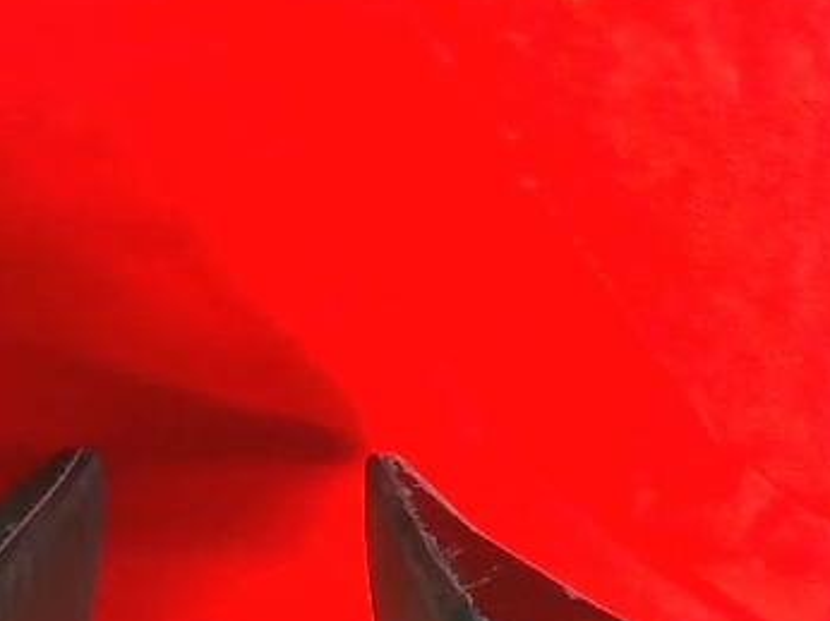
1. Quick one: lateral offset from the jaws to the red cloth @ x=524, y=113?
Around 5.2 cm to the right.
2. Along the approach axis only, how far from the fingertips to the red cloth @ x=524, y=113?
I'd say 5.8 cm.
